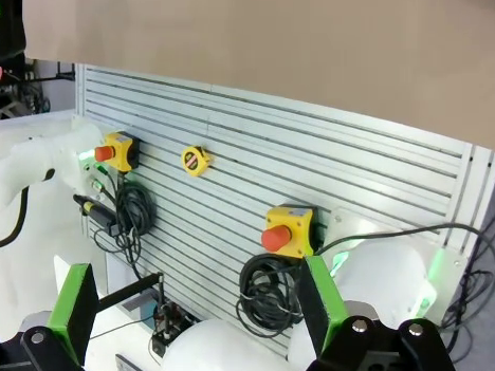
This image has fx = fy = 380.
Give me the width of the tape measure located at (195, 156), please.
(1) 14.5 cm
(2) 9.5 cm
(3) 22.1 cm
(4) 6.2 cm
4
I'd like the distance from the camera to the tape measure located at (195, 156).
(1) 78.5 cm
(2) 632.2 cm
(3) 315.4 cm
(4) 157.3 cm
1
